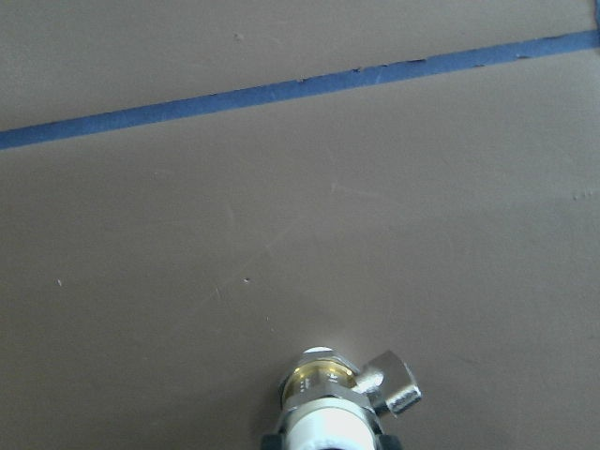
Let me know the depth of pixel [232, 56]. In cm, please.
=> 24cm.
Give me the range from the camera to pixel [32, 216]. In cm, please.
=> 24cm.
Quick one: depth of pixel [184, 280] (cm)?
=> 24cm.
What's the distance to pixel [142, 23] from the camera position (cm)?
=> 24cm.
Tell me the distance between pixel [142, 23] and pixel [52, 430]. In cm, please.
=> 23cm.
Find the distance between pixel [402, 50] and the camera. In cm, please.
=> 24cm.
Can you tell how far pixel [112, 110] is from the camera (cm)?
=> 24cm.
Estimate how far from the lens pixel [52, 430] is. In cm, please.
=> 24cm.
